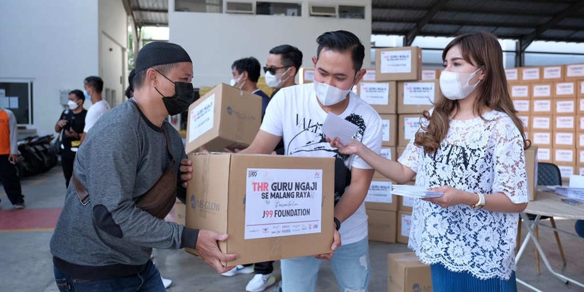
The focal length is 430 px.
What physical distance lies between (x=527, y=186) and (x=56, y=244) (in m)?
1.52

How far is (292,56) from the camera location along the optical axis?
10.4 ft

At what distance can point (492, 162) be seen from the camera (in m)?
1.44

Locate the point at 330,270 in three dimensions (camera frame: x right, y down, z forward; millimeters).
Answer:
(315, 1016, 3541)

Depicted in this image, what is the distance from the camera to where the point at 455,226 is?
58.5 inches

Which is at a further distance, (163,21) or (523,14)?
(163,21)

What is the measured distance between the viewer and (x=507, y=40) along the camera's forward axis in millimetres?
17703

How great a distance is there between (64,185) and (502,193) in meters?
8.12

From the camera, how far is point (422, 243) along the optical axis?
1.57 m

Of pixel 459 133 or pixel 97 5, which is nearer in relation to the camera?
pixel 459 133

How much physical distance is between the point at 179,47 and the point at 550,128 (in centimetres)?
964

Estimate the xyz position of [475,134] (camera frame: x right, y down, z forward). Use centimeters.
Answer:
(61, -4, 144)

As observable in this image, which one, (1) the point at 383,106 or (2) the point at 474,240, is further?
(1) the point at 383,106

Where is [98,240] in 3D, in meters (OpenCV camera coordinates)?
(-0.58, 0.28, 1.29)

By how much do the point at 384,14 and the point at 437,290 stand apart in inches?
578

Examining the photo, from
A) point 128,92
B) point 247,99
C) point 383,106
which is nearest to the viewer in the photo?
point 247,99

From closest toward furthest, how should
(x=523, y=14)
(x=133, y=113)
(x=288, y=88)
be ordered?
(x=133, y=113) → (x=288, y=88) → (x=523, y=14)

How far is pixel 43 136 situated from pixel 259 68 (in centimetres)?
820

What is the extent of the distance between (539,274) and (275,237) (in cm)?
306

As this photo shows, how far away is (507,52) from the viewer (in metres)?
17.7

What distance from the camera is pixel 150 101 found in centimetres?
135

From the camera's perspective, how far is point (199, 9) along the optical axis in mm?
9469

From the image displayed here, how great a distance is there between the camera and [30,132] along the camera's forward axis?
10.6m
